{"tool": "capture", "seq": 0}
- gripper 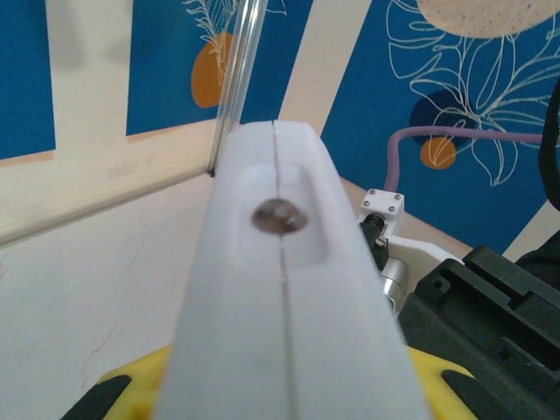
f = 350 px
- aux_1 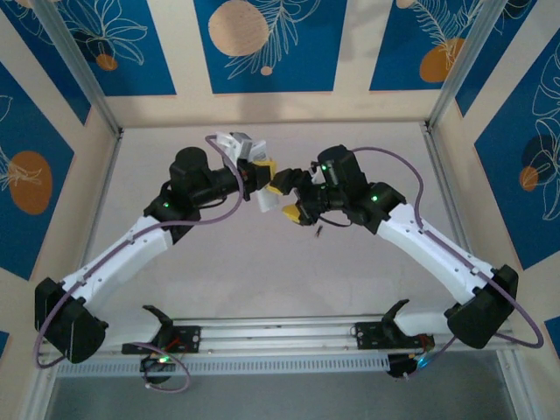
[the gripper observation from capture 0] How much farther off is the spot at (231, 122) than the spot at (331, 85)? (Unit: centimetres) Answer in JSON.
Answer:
{"estimate_cm": 13.4}
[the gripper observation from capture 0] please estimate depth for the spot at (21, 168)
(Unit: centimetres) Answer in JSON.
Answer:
{"estimate_cm": 48.8}
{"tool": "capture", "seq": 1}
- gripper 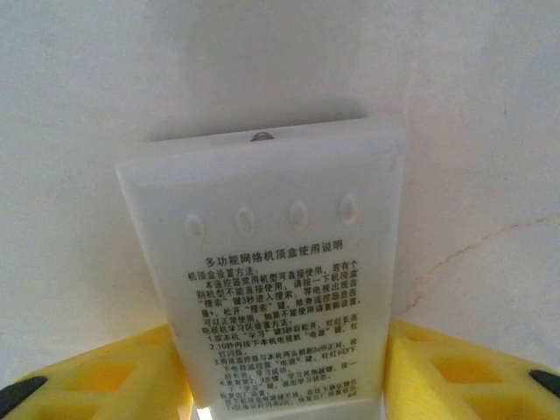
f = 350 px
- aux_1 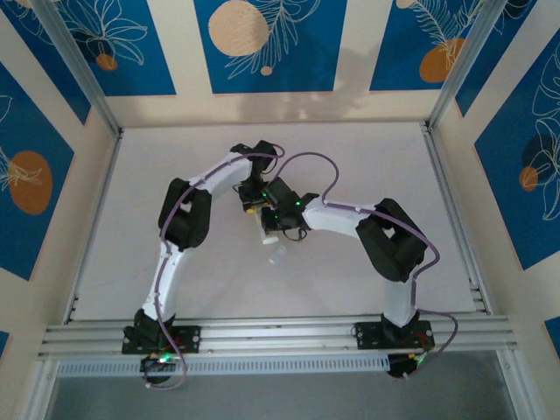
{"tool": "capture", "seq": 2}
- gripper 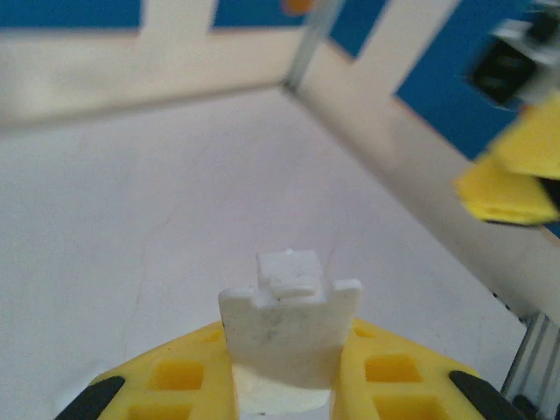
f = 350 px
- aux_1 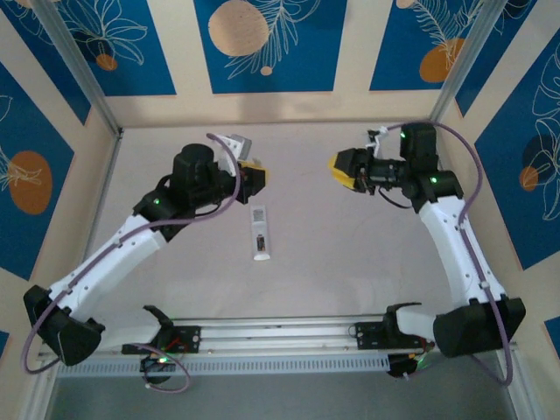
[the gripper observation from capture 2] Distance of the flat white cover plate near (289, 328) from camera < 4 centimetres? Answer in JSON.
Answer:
{"estimate": false}
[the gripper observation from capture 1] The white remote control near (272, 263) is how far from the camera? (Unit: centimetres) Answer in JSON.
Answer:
{"estimate_cm": 6.2}
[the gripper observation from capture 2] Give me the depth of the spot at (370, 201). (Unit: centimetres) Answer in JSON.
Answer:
{"estimate_cm": 66.7}
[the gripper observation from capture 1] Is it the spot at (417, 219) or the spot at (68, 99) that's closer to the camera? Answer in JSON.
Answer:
{"estimate": "spot at (68, 99)"}
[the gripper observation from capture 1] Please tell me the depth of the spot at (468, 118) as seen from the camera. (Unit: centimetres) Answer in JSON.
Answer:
{"estimate_cm": 7.1}
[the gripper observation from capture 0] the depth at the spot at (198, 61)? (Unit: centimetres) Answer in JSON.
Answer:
{"estimate_cm": 67.8}
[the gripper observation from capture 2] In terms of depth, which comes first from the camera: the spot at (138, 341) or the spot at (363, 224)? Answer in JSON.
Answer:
{"estimate": "spot at (138, 341)"}
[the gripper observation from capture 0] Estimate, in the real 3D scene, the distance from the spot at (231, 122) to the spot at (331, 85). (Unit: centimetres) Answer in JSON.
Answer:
{"estimate_cm": 26.2}
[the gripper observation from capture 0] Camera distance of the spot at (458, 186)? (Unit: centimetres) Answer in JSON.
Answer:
{"estimate_cm": 63.0}
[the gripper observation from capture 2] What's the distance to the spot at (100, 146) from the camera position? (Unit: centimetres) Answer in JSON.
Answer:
{"estimate_cm": 52.2}
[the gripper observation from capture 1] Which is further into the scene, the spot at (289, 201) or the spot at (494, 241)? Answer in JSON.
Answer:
{"estimate": "spot at (494, 241)"}
